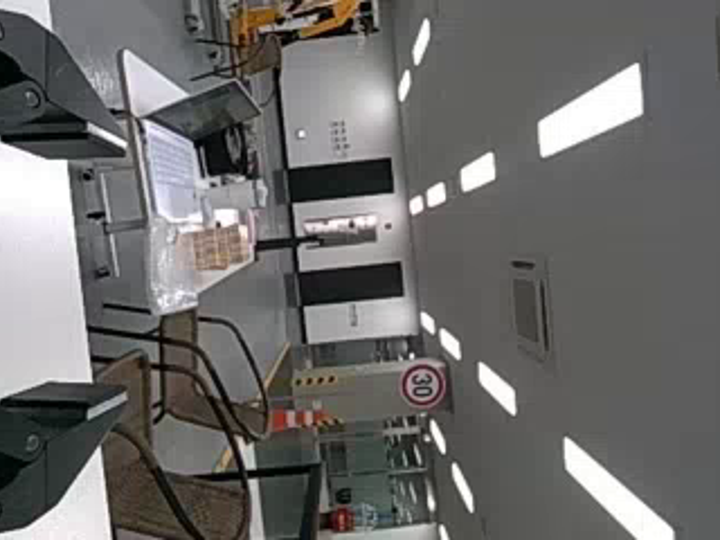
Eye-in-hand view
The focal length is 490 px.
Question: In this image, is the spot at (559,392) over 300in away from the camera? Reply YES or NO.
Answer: NO

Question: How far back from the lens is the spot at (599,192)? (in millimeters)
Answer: 3056

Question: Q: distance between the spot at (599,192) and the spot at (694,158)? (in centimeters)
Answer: 83

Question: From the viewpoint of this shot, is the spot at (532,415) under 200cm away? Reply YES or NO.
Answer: NO

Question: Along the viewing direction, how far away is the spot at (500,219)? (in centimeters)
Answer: 495

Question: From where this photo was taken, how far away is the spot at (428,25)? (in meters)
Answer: 6.97

